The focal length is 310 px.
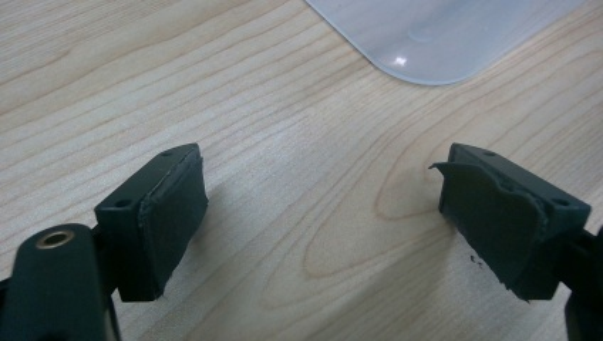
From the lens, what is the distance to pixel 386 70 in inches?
5.04

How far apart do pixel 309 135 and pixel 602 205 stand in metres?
0.105

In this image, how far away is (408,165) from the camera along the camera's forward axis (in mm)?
111

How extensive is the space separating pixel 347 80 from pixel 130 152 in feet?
0.288

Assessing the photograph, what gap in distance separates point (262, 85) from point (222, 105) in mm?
18

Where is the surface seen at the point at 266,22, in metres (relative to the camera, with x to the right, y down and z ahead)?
(-0.016, -0.067, 0.139)

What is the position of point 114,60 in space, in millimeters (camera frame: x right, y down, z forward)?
(-79, -46, 128)

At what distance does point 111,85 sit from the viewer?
12.3 cm

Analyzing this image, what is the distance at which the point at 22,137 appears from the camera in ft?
0.371

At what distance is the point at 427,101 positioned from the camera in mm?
123

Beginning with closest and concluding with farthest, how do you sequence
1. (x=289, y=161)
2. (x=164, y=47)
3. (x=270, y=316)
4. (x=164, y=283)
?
(x=164, y=283), (x=270, y=316), (x=289, y=161), (x=164, y=47)

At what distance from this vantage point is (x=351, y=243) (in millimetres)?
100

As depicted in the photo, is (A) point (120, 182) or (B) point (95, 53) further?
(B) point (95, 53)

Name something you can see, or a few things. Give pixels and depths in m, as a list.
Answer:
- box (443, 34): 0.136 m

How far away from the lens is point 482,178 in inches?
2.90

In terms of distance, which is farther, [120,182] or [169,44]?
[169,44]

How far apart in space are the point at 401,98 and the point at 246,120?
6.2 centimetres

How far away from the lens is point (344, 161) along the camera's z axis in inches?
4.39
